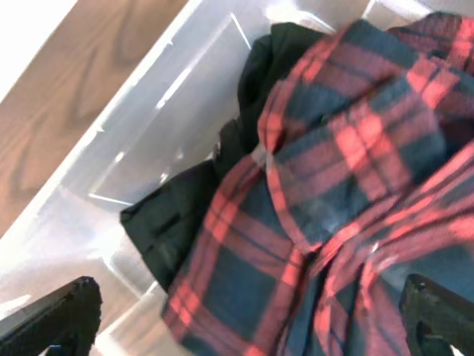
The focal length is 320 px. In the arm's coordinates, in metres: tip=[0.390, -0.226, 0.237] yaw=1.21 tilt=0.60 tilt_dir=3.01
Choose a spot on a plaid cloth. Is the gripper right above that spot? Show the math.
Plaid cloth: at (400, 187)
Spot straight below the gripper: (270, 251)
Offset right in the picture ≈ 0.078 m
Offset up in the picture ≈ 0.041 m
Picture right, in the arm's axes = (cos(yaw), sin(yaw)) = (cos(1.21), sin(1.21)) = (0.353, 0.936)
Picture up, in the arm's axes = (-sin(yaw), cos(yaw)) = (-0.936, 0.353)
Move = offset right · picture right + offset up · picture up = 0.078 · (0.353, 0.936) + 0.041 · (-0.936, 0.353) = (-0.011, 0.087) m
Goal = tip + move = (0.390, -0.226) + (-0.011, 0.087) = (0.379, -0.139) m
Distance to move = √((-0.011)² + 0.087²) = 0.088 m
Lined up (within 0.02 m)? 0.088 ≥ 0.02, so no
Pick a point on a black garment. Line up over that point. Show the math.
Black garment: at (160, 222)
Spot straight below the gripper: (270, 251)
Offset right in the picture ≈ -0.113 m
Offset up in the picture ≈ 0.018 m
Picture right, in the arm's axes = (cos(yaw), sin(yaw)) = (cos(1.21), sin(1.21)) = (0.353, 0.936)
Picture up, in the arm's axes = (-sin(yaw), cos(yaw)) = (-0.936, 0.353)
Move = offset right · picture right + offset up · picture up = -0.113 · (0.353, 0.936) + 0.018 · (-0.936, 0.353) = (-0.057, -0.099) m
Goal = tip + move = (0.390, -0.226) + (-0.057, -0.099) = (0.333, -0.325) m
Distance to move = √((-0.057)² + (-0.099)²) = 0.114 m
Lined up to begin with (within 0.02 m)? 0.114 ≥ 0.02, so no
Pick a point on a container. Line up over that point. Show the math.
Container: at (149, 136)
Spot straight below the gripper: (270, 251)
Offset right in the picture ≈ -0.102 m
Offset up in the picture ≈ 0.090 m
Picture right, in the arm's axes = (cos(yaw), sin(yaw)) = (cos(1.21), sin(1.21)) = (0.353, 0.936)
Picture up, in the arm's axes = (-sin(yaw), cos(yaw)) = (-0.936, 0.353)
Move = offset right · picture right + offset up · picture up = -0.102 · (0.353, 0.936) + 0.090 · (-0.936, 0.353) = (-0.120, -0.064) m
Goal = tip + move = (0.390, -0.226) + (-0.120, -0.064) = (0.270, -0.290) m
Distance to move = √((-0.120)² + (-0.064)²) = 0.136 m
Lined up to begin with (within 0.02 m)? 0.136 ≥ 0.02, so no
